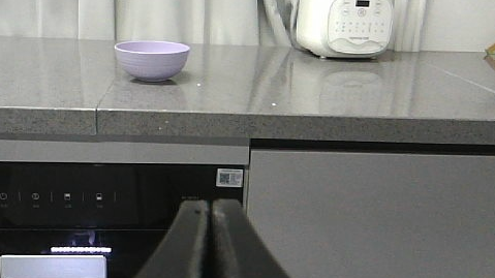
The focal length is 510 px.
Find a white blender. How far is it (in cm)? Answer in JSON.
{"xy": [344, 18], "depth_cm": 114.0}
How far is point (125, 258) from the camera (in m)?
0.824
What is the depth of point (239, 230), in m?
0.101
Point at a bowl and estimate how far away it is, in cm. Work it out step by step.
Pixel: (147, 59)
Edge pixels: (118, 60), (186, 60)
Apparent span = 186 − 118 = 68 px
Actual span ≈ 11.7 cm
Depth = focal length × actual span / apparent span = 510 × 11.7 / 68 = 87.8 cm
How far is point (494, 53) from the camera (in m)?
1.376
